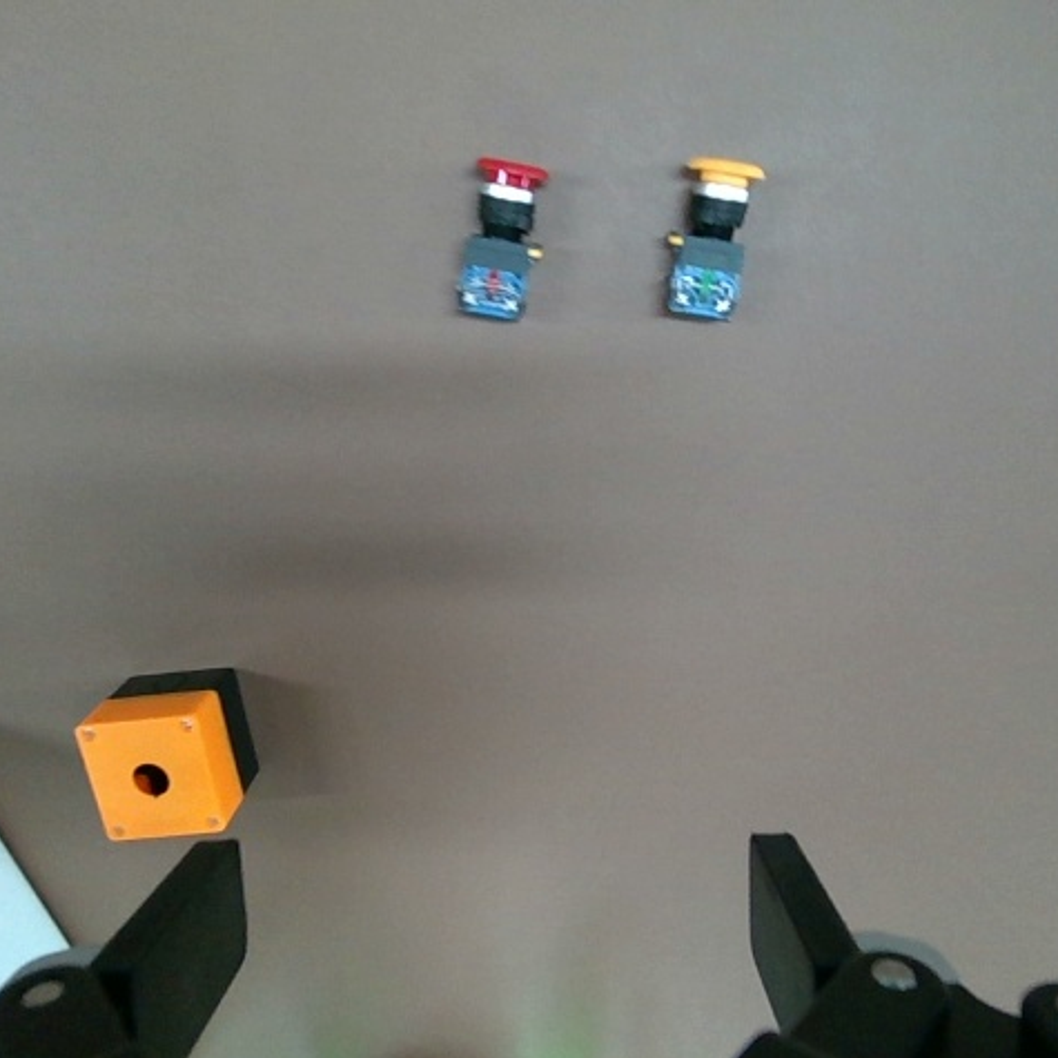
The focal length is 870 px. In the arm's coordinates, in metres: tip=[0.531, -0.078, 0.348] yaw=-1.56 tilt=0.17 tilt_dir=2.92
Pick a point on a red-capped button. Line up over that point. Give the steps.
Red-capped button: at (506, 172)
Spot straight below the gripper: (552, 472)
Offset right in the picture: about -0.021 m
Offset up in the picture: about 0.159 m
Picture right, in the arm's axes = (cos(yaw), sin(yaw)) = (cos(-1.56), sin(-1.56)) = (0.011, -1.000)
Picture up, in the arm's axes = (-sin(yaw), cos(yaw)) = (1.000, 0.011)
Move = offset right * picture right + offset up * picture up = -0.021 * (0.011, -1.000) + 0.159 * (1.000, 0.011) = (0.159, 0.023) m
Goal = tip + move = (0.531, -0.078) + (0.159, 0.023) = (0.690, -0.055) m
Length of the move = sqrt(0.159^2 + 0.023^2) = 0.161 m
Lined up already (within 0.02 m)? 0.161 >= 0.02, so no
